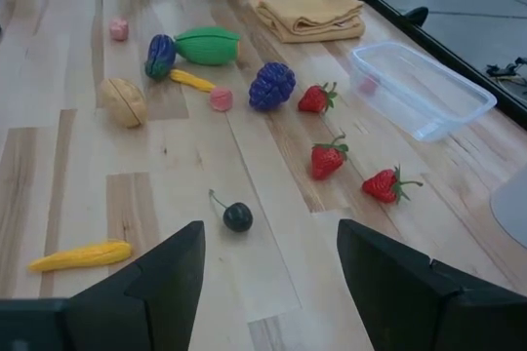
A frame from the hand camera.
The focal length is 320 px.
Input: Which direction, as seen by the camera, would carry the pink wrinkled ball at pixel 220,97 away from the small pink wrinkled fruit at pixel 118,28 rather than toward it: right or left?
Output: right
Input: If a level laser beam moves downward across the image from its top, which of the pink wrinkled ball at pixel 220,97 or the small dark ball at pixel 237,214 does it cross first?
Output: the pink wrinkled ball
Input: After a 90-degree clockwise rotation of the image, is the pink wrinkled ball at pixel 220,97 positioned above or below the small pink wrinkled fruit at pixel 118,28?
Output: below
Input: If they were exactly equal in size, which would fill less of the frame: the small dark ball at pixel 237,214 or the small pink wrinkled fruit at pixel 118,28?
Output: the small pink wrinkled fruit
